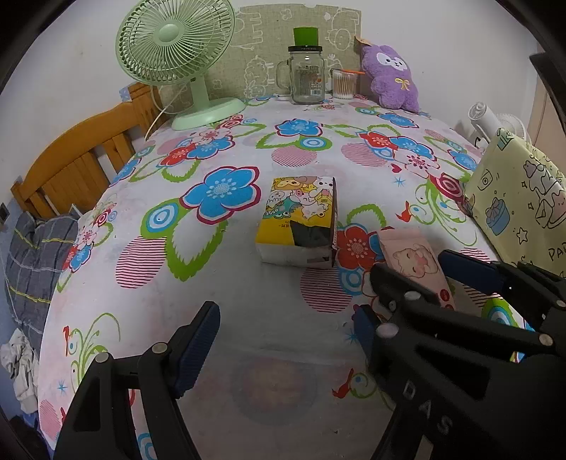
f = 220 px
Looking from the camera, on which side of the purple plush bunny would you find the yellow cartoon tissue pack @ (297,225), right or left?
left

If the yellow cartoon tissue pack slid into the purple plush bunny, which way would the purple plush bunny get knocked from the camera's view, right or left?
right

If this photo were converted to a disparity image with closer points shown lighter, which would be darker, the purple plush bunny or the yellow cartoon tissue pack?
the purple plush bunny

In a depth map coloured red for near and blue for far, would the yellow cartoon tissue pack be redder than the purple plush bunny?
yes

